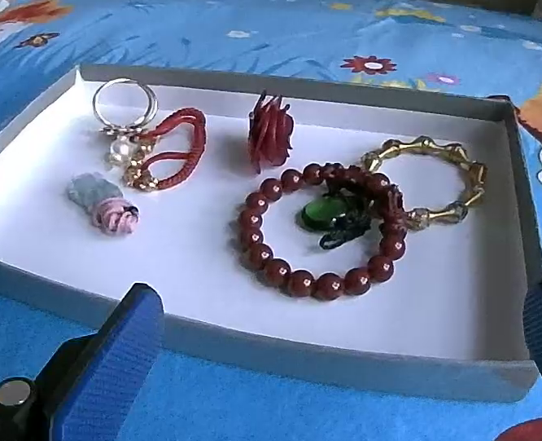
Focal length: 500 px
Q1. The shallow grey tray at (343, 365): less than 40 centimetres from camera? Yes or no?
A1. yes

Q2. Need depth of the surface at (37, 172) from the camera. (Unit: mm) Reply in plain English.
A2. The surface at (37, 172) is at a depth of 293 millimetres.

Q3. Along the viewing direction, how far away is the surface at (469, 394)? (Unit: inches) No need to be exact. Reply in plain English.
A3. The camera sees the surface at (469, 394) at a depth of 7 inches.

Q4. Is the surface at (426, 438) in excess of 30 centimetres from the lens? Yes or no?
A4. no

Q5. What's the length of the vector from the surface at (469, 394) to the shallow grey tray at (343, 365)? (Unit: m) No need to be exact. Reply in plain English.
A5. distance from the surface at (469, 394) to the shallow grey tray at (343, 365) is roughly 0.05 metres

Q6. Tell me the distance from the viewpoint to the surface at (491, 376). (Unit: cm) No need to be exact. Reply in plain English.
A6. In camera coordinates, the surface at (491, 376) has a depth of 16 centimetres.

